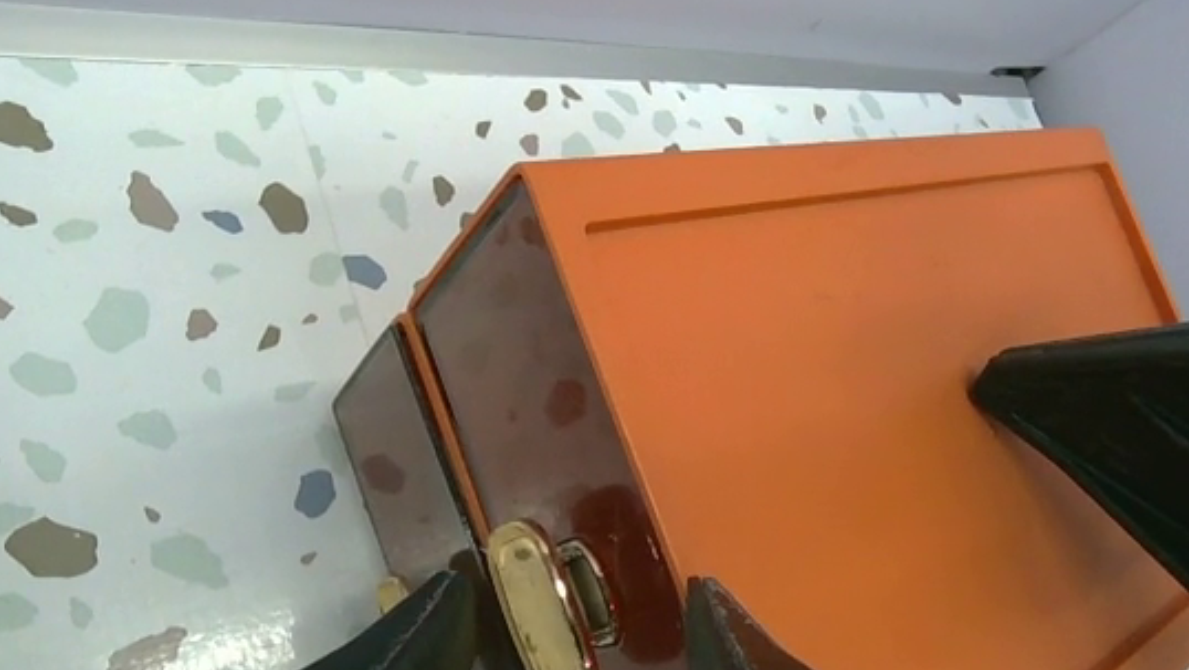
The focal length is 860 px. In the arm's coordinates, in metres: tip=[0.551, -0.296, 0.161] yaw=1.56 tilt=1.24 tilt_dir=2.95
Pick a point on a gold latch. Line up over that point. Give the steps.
Gold latch: pixel (542, 615)
Spot straight below the gripper: (513, 619)
Gap right in the picture: about 0.005 m
Gap up in the picture: about 0.001 m
Picture right, in the arm's axes = (cos(yaw), sin(yaw)) = (cos(1.56), sin(1.56)) = (0.011, 1.000)
Picture up, in the arm's axes = (-sin(yaw), cos(yaw)) = (-1.000, 0.011)
Move = gap right * picture right + gap up * picture up = 0.005 * (0.011, 1.000) + 0.001 * (-1.000, 0.011) = (-0.001, 0.005) m
New position = tip + move = (0.551, -0.296) + (-0.001, 0.005) = (0.550, -0.291) m
Distance to move = sqrt((-0.001)^2 + 0.005^2) = 0.005 m
Lined up already (within 0.02 m)? 0.005 < 0.02, so yes
